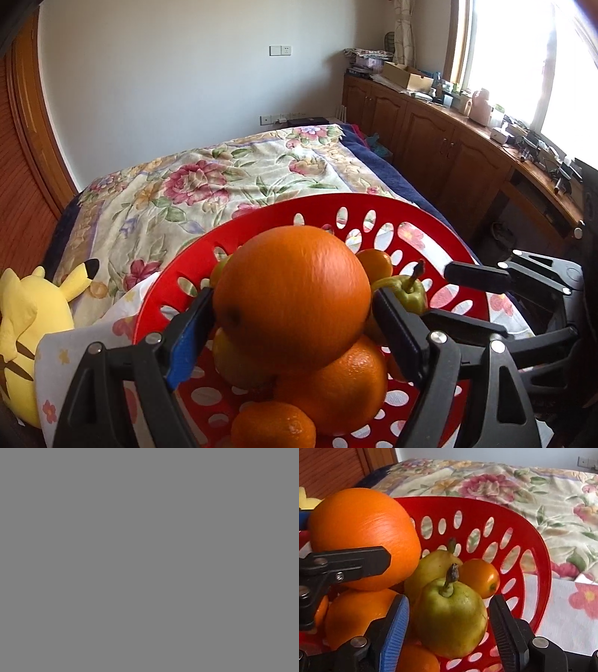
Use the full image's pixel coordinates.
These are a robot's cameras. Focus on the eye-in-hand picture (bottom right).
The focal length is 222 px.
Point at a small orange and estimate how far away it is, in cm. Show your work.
Location: (483, 576)
Endpoints: (463, 563), (498, 590)
Size in pixels = sqrt((498 - 463)^2 + (590 - 563)^2) = 44 px
Physical size ≈ 3.7 cm
Depth = focal length * physical size / size in pixels = 222 * 3.7 / 44 = 18.7 cm
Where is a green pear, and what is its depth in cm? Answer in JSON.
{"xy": [450, 618], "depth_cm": 13.4}
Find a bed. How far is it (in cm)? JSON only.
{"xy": [562, 499], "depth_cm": 84.4}
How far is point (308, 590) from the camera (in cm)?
7.7
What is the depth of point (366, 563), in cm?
12.5
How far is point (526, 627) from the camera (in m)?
0.10
